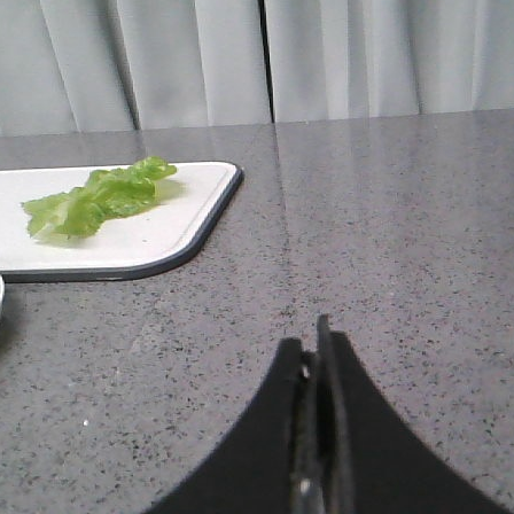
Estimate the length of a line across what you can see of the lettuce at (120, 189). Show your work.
Actual size ≈ 13.4 cm
Endpoints: (28, 232), (173, 166)
Apparent size = √((173 − 28)² + (232 − 166)²) = 159 px
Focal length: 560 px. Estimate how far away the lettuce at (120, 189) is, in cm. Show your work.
Depth = focal length × actual size / apparent size = 560 × 13.4 / 159 = 47.2 cm
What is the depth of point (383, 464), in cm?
7.0
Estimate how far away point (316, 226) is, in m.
0.448
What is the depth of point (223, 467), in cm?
7.0
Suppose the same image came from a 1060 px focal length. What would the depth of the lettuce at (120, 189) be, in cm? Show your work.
Depth = focal length × actual size / apparent size = 1060 × 13.4 / 159 = 89.3 cm
